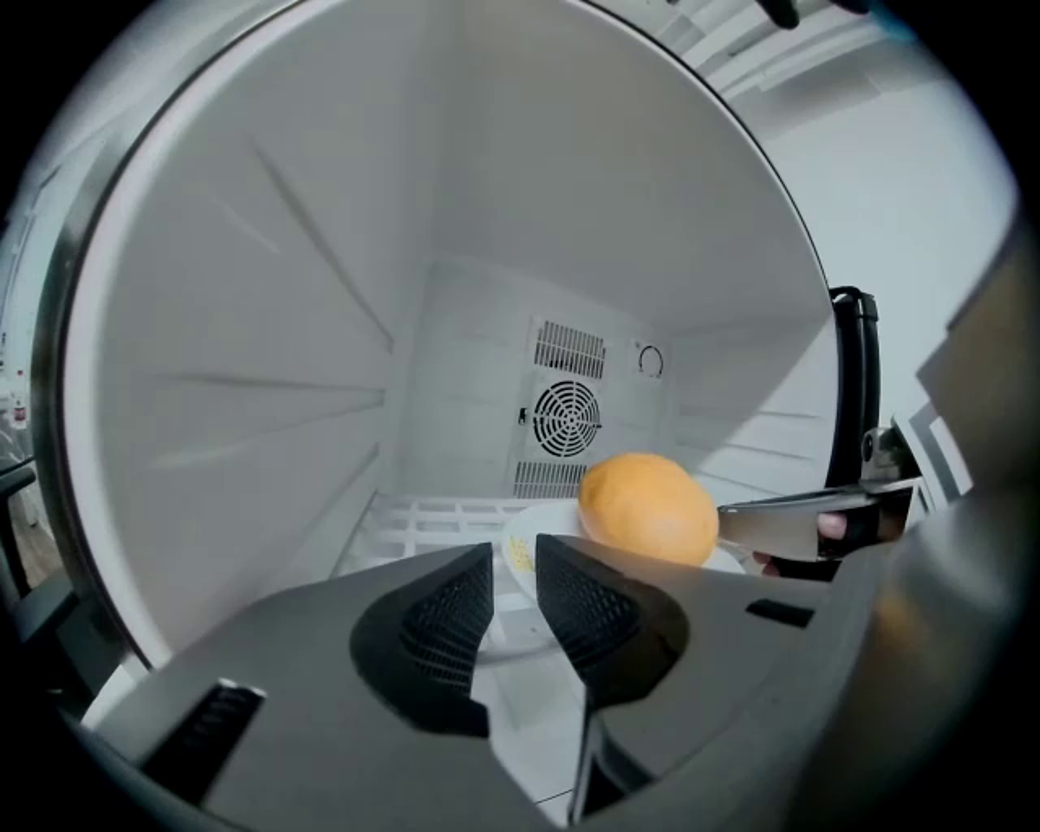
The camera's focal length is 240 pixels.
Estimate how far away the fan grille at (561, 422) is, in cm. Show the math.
True span ≈ 7.7 cm
Edges: (540, 444), (591, 394)
Apparent span = sqrt((591 - 540)^2 + (444 - 394)^2) = 71 px
Depth = focal length * true span / apparent span = 240 * 7.7 / 71 = 26.0 cm
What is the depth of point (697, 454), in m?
0.27
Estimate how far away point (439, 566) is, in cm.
7.7
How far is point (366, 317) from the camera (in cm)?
10.1
